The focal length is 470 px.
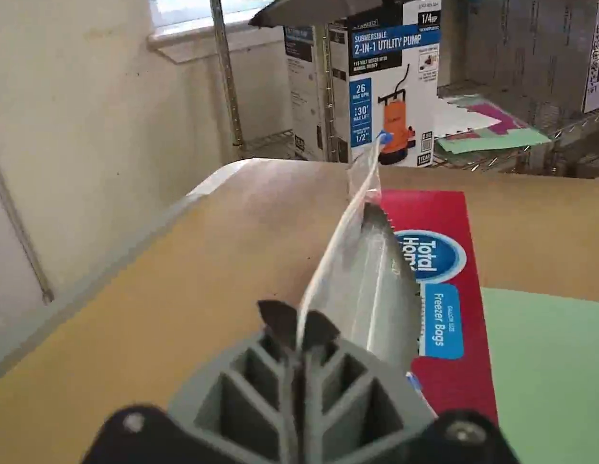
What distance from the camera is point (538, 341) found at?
0.927 ft

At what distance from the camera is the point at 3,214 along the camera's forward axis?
39.73 inches

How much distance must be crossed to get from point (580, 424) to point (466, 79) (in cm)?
138.8

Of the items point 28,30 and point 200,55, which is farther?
point 200,55

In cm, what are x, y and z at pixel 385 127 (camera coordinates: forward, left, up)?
(82.9, -15.8, 18.7)

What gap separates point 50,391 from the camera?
0.919 ft

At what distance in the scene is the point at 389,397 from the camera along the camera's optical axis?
0.087m

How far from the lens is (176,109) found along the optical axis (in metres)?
1.078

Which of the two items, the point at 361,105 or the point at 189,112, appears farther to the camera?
the point at 189,112

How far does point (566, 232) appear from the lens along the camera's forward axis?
382 mm

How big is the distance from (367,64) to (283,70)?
0.466 meters

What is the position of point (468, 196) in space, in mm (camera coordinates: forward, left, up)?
(452, -168, 34)

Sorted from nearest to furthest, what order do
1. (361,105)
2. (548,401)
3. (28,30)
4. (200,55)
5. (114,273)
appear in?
1. (548,401)
2. (114,273)
3. (361,105)
4. (28,30)
5. (200,55)

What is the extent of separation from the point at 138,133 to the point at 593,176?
164.3 centimetres

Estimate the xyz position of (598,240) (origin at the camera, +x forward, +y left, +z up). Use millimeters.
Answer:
(365, -247, -9)

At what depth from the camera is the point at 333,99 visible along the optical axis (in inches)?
30.77

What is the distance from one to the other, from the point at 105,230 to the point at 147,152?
22.0cm

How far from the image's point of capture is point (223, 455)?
7.4 cm

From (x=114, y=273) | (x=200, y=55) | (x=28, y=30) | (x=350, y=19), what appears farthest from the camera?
(x=200, y=55)

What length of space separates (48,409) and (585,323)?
0.340 metres

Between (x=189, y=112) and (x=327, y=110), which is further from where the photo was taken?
(x=189, y=112)

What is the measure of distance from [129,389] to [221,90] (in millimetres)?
946

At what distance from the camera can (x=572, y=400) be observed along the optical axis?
0.241m
